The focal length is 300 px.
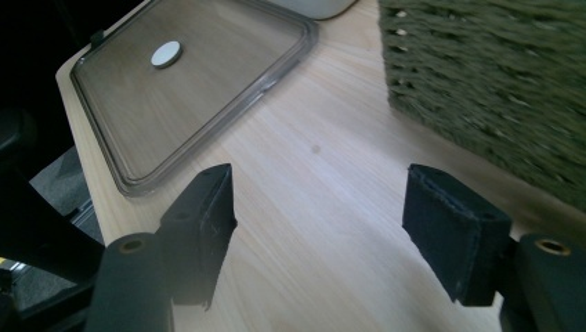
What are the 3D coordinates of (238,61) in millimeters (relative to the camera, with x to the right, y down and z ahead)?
(-47, -93, 267)

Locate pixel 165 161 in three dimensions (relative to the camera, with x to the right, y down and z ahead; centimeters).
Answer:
(-9.6, -0.3, 22.6)

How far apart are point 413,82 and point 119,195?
0.728 feet

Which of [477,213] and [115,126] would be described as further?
[115,126]

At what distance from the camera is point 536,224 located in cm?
12.8

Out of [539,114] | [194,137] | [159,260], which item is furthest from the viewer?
[194,137]

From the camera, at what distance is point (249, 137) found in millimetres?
215

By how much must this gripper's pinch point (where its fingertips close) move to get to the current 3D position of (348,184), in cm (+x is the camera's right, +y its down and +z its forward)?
(2.3, 0.2, 5.6)

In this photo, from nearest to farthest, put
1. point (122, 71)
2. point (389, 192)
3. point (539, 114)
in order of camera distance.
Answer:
point (539, 114)
point (389, 192)
point (122, 71)

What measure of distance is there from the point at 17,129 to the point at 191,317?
27.5cm

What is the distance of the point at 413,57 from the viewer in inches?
5.44

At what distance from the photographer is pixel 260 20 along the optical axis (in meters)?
0.29

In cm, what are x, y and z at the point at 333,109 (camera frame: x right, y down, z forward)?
(2.8, -3.7, 20.0)

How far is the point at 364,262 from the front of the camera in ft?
0.47

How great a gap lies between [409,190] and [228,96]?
0.19 m

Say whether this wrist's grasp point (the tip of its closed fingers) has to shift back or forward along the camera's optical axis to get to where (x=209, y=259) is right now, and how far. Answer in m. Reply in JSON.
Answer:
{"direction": "back", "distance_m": 0.037}

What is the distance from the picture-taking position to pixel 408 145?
0.550ft

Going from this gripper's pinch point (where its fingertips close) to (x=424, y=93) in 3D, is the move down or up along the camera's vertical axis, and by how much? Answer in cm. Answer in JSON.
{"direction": "up", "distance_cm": 4.5}

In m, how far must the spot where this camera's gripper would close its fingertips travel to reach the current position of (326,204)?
0.06

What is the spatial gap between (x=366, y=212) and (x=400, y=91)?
0.07 m

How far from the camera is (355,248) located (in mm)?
149

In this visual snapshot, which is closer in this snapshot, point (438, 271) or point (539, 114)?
point (438, 271)

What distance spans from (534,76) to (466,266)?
0.244 ft

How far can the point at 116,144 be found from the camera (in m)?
0.27

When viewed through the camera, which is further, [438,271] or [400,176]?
[400,176]

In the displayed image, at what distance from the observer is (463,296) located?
0.234 ft

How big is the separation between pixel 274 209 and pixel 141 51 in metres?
0.28
